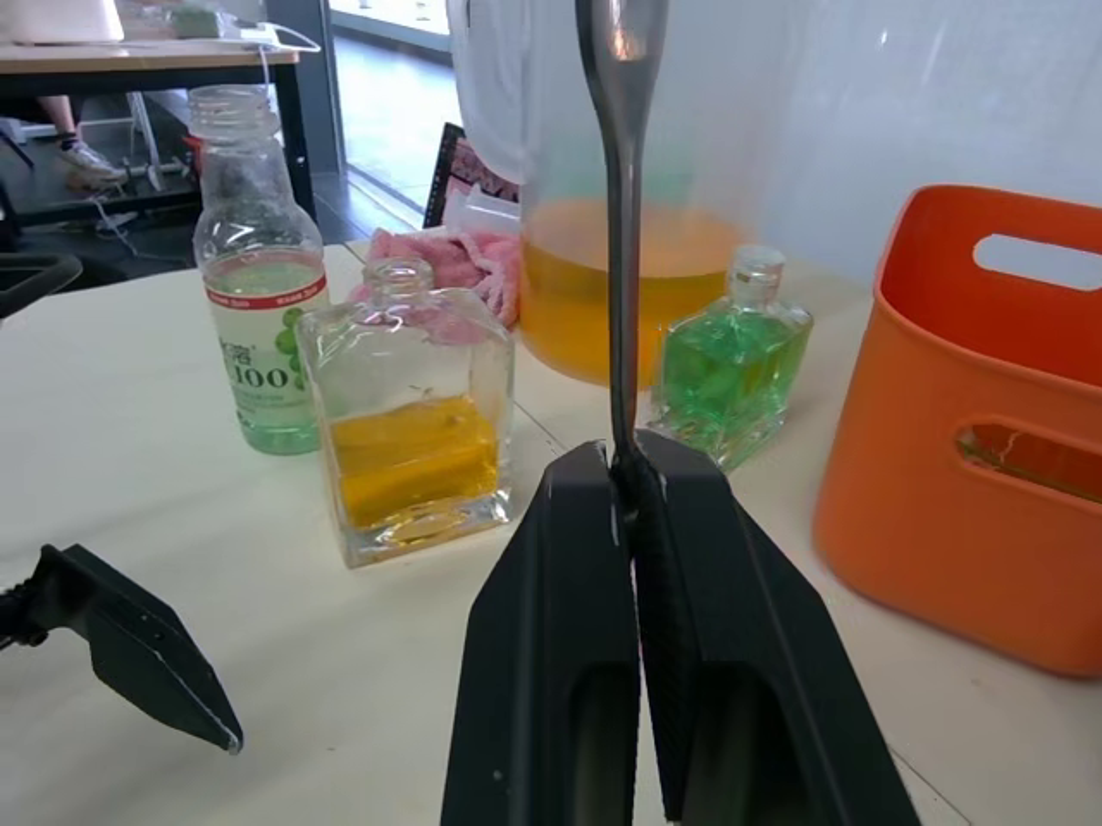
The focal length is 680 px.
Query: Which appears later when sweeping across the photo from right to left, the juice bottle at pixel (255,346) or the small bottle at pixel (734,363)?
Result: the juice bottle
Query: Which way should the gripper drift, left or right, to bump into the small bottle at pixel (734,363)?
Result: right
